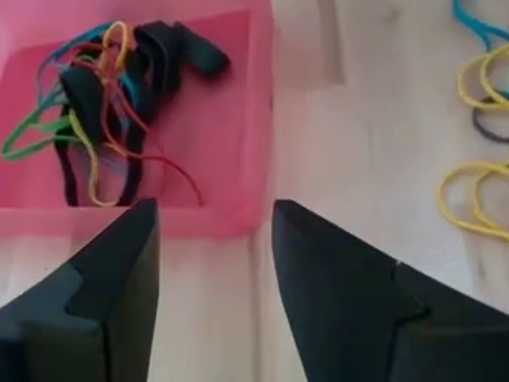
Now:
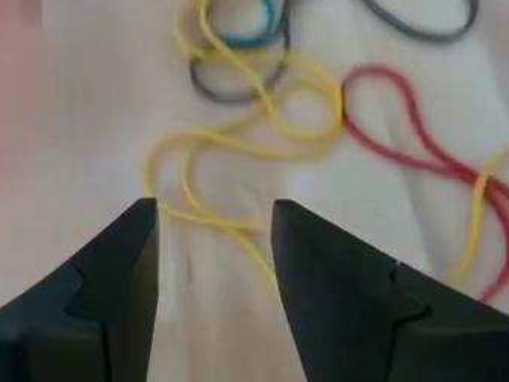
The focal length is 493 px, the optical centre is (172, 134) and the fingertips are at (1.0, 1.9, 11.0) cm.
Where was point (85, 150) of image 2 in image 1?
[387, 177]
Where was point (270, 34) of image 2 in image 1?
out of view
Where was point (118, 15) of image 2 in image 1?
[407, 78]
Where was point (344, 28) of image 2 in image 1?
out of view
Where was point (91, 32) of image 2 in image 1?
[385, 92]
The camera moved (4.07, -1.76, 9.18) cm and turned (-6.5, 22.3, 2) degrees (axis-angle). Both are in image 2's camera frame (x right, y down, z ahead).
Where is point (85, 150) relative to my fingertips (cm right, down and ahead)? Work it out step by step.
In image 1: (387, 177)
Lens distortion: small
Without the rotation = (387, 177) rotated by (6.5, -22.3, -2) degrees = (183, 115)
Shift in x = 183 - 85 = 98 px
Pixels from centre = 183 - 172 = 11 px
Depth = (focal length * move right - pixels from centre * move ahead) / shift = (493 * 4.07 - 11 * 9.18) / 98 = (2006.51 - 100.98) / 98 = 1905.53 / 98 = 19.4 cm
Right of the camera = (x - centre x) * depth / focal length = (85 - 172) * 19.4 / 493 = -3.4 cm
Down from the camera = (y - centre y) * depth / focal length = (150 - 134) * 19.4 / 493 = 0.6 cm
Offset = (right, down, depth) - fingertips = (-3.4, 0.6, 19.4) - (1.0, 1.9, 11.0) = (-4.4, -1.3, 8.4) cm
Would closing now pinch that exact spot? no
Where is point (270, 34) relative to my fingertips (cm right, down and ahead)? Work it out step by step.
In image 1: out of view, so can't triangulate
Depth ≈ 20.2 cm
Right of the camera = (x - centre x) * depth / focal length = (270 - 172) * 20.2 / 493 = 4.0 cm
Down from the camera = (y - centre y) * depth / focal length = (34 - 134) * 20.2 / 493 = -4.1 cm
Offset = (right, down, depth) - fingertips = (4.0, -4.1, 20.2) - (1.0, 1.9, 11.0) = (3.0, -6.0, 9.2) cm
Would closing now pinch that exact spot? no
